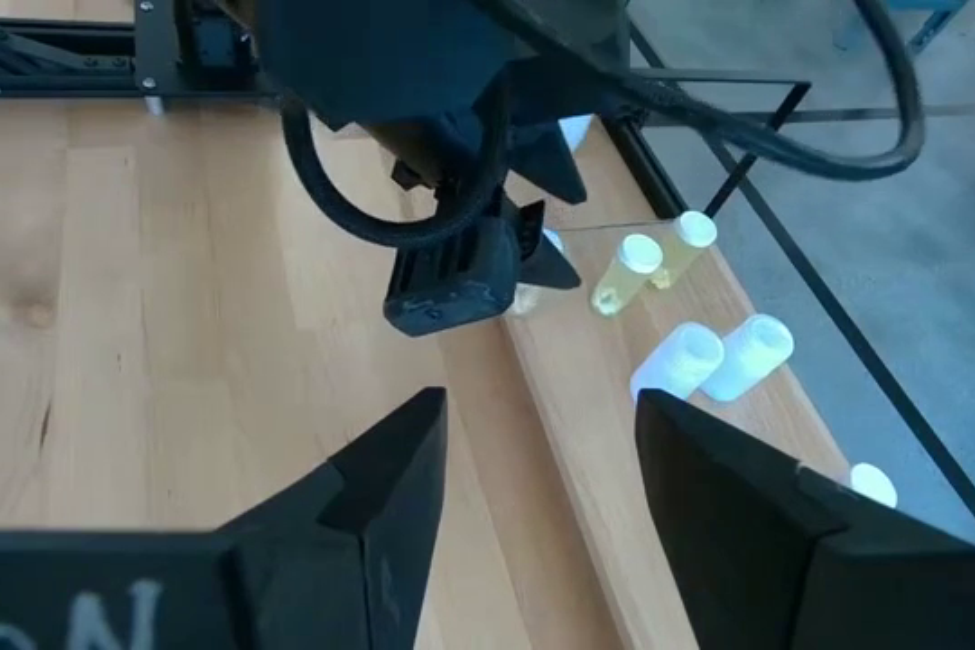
In a selfie-style mirrored version of this photo, is the white bottle at <761, 343> on the left side?

yes

Suppose the lens faces south horizontally: is the white bottle at <761, 343> more to the east or west of the image centre?

west

